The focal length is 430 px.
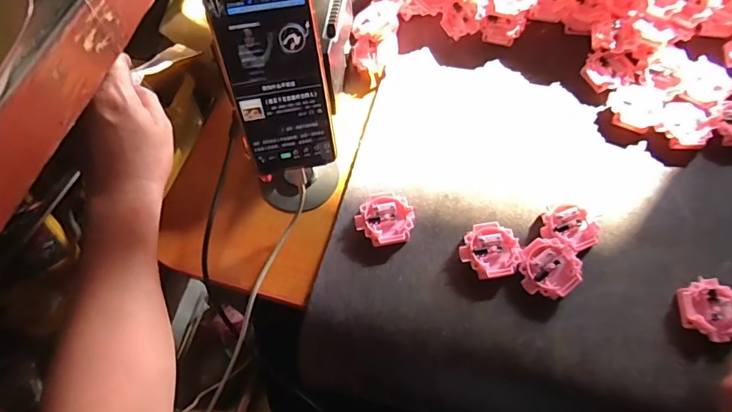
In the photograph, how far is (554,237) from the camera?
40.1 cm

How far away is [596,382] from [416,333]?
0.156 m

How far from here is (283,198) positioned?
446 mm

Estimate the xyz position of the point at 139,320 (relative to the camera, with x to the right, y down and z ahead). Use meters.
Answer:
(-0.173, 0.089, 0.334)

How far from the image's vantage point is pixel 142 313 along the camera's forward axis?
0.338 metres

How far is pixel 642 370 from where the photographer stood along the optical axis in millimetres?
355

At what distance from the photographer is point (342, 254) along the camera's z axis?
16.05 inches

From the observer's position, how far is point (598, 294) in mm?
390

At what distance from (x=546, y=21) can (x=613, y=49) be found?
85mm

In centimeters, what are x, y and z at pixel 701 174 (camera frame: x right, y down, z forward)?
(35.6, -3.2, 45.2)

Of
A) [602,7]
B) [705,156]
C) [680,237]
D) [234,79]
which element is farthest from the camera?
[602,7]

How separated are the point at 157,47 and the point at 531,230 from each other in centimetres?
44.2

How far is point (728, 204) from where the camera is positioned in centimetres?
43.5

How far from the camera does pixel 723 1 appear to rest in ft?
1.634

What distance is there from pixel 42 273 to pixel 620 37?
0.650 meters

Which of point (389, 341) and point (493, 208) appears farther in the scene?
point (493, 208)

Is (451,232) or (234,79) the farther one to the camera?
(451,232)

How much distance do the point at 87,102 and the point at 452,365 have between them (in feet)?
1.195

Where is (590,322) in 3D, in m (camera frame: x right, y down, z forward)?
(0.202, 0.105, 0.377)

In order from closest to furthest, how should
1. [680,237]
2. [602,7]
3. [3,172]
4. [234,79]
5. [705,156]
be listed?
[3,172] < [234,79] < [680,237] < [705,156] < [602,7]

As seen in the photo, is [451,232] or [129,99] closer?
[129,99]

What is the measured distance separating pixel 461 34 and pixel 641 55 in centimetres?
20.6

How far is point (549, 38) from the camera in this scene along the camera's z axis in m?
0.554
